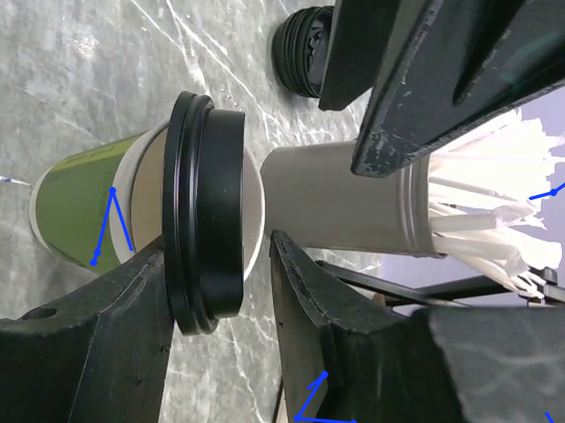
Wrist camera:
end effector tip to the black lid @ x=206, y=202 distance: 3 centimeters.
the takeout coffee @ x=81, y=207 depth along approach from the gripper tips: 3 centimeters.
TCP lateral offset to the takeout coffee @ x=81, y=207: 7 centimeters left.
